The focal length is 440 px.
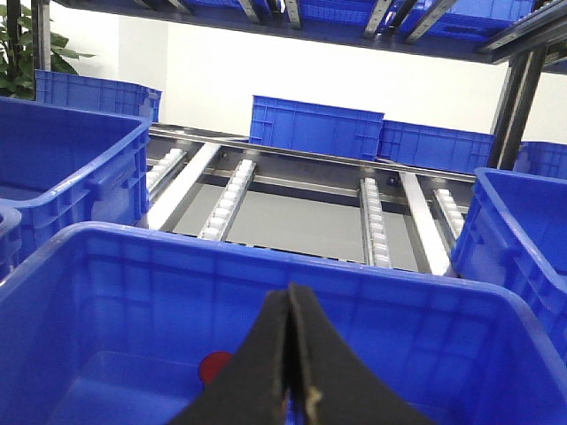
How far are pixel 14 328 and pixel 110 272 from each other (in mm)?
109

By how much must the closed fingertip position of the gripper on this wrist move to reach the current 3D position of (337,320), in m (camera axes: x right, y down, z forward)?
(0.053, 0.084, 0.316)

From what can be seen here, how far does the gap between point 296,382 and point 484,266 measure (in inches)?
23.07

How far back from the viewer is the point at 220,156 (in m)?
1.08

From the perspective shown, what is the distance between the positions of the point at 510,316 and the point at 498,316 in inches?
0.63

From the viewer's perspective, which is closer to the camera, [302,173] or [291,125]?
[302,173]

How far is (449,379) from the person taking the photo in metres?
0.45

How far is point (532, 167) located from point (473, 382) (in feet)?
5.22

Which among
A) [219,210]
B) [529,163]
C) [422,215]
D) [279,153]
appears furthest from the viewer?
[529,163]

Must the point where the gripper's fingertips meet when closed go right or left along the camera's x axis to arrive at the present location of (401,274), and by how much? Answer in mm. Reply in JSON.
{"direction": "right", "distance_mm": 111}

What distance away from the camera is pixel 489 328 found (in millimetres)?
415

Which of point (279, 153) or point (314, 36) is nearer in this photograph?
point (279, 153)

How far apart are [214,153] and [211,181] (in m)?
0.07

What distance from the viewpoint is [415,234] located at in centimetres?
84.3

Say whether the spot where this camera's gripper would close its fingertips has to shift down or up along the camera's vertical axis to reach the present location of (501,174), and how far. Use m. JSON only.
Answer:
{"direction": "up", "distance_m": 0.076}

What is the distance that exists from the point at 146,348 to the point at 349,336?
221 millimetres

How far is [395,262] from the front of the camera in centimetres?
80.0

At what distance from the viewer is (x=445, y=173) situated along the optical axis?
3.598 ft

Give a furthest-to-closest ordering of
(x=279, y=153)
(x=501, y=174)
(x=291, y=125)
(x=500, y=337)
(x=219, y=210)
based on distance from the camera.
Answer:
(x=291, y=125) > (x=279, y=153) > (x=219, y=210) > (x=501, y=174) > (x=500, y=337)

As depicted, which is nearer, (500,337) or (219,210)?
(500,337)

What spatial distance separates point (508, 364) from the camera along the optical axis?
383mm

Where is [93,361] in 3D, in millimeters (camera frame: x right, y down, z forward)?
(-200, 171, 471)

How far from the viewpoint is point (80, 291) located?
434mm

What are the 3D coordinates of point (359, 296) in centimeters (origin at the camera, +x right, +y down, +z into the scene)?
(7.5, 8.9, 41.7)

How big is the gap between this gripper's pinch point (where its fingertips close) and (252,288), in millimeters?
315

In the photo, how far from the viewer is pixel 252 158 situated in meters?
1.09

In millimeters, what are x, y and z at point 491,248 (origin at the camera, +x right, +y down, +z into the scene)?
(280, 61, 584)
